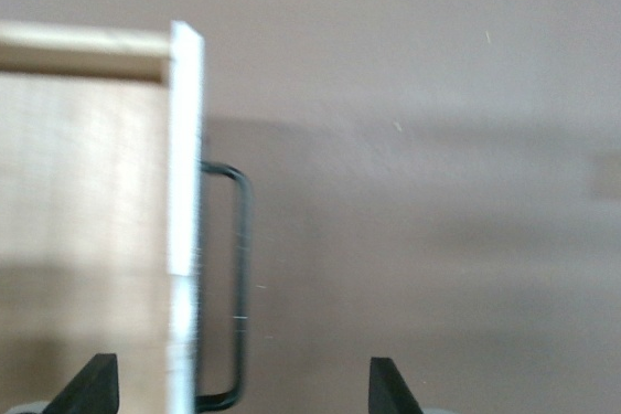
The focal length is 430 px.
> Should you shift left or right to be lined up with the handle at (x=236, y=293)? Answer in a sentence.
Relative to the end effector, the handle at (x=236, y=293) falls on the left.
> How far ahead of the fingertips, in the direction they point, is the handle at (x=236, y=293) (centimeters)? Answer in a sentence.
Measured along the approach axis, the fingertips are short of the handle at (x=236, y=293) by 26.5cm.
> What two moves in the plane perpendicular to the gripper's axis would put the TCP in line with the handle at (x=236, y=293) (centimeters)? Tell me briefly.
Move 2.5cm to the left and 3.5cm down.
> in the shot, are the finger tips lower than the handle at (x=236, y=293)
Yes.
